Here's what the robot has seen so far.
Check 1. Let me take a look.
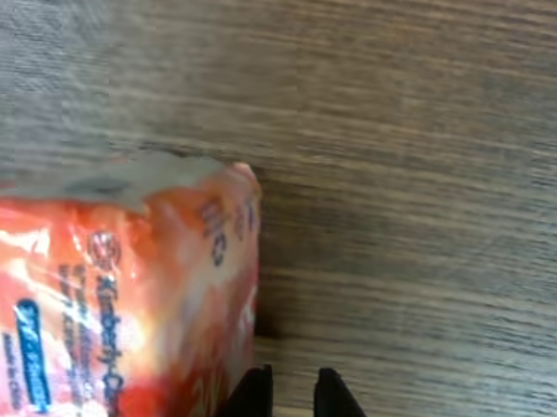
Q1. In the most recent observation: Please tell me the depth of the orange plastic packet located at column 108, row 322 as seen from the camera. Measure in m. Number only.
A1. 0.055

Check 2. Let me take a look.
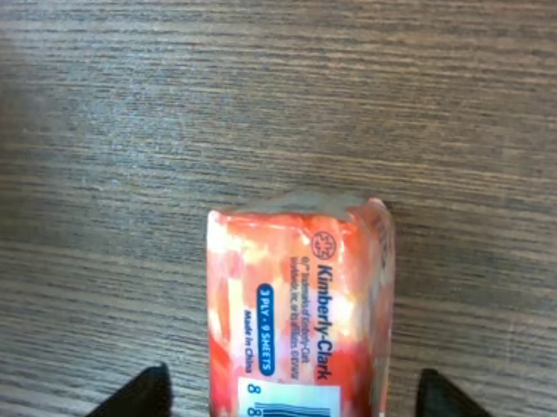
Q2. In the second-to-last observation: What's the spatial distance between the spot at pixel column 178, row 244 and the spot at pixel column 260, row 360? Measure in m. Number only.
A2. 0.058

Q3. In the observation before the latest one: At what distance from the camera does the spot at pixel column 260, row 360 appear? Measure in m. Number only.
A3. 0.110

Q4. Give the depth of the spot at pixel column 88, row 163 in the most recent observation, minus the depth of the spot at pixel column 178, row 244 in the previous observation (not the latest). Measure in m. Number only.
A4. 0.076

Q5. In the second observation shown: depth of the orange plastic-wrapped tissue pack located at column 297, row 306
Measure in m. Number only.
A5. 0.070

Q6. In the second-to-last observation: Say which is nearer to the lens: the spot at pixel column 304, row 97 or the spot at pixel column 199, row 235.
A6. spot at pixel column 199, row 235

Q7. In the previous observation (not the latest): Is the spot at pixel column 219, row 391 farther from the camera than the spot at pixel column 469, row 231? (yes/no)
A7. no

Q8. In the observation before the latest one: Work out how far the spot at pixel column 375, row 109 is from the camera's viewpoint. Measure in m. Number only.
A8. 0.096

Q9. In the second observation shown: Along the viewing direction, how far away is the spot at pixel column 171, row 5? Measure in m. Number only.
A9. 0.127

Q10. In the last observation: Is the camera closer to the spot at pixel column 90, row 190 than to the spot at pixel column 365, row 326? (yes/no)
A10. no

